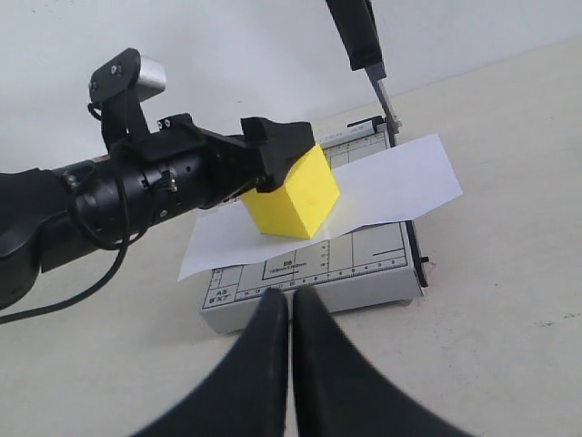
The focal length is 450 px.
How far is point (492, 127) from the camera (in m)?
0.470
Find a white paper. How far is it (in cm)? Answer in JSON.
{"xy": [405, 181], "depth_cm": 39.5}
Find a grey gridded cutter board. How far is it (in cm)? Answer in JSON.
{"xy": [358, 269], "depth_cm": 33.4}
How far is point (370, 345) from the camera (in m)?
0.324
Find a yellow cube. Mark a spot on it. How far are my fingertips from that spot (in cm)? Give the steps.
Where the fingertips would meet: pixel (287, 318), depth ≈ 12.0 cm
Yellow cube: pixel (292, 211), depth ≈ 37.0 cm
Forward = object depth − fingertip depth = 37.0 − 12.0 = 25.0 cm
Right of the fingertips ≈ 0.3 cm
Down from the fingertips ≈ -2.2 cm
Total distance = √(forward² + right² + down²) = √(25.0² + 0.3² + (-2.2)²) = 25.1 cm
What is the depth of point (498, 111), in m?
0.488
